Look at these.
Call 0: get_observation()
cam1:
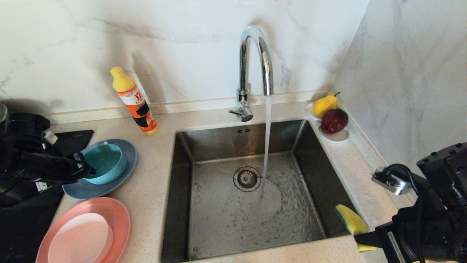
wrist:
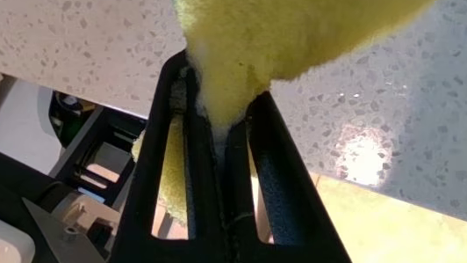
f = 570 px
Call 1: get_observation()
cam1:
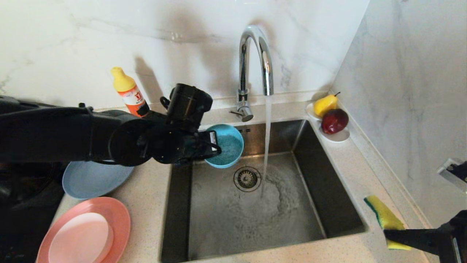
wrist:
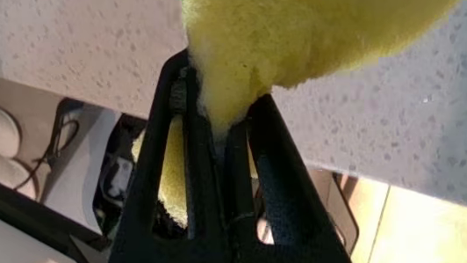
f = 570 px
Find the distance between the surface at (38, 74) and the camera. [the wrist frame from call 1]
The camera is 330 mm from the surface at (38, 74).
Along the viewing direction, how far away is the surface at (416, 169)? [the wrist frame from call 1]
Around 282 mm.
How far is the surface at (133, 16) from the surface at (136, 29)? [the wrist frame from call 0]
Around 6 mm, point to point.
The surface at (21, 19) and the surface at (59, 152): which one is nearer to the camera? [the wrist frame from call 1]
It looks like the surface at (21, 19) is nearer.
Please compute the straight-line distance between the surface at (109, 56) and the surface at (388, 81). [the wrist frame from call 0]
They're about 118 mm apart.
